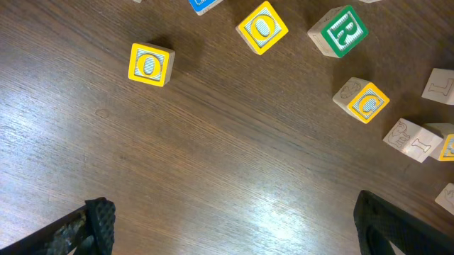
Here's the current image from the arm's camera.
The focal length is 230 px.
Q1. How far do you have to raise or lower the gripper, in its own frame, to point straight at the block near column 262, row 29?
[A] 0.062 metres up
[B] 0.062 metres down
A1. A

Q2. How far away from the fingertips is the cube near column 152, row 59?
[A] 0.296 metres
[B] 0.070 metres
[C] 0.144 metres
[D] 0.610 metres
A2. C

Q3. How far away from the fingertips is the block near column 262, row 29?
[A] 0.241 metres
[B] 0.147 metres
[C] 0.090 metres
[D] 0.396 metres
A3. B

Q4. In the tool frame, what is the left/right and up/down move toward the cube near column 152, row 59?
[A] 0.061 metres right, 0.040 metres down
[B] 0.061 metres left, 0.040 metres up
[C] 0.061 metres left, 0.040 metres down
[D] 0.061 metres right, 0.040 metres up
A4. B

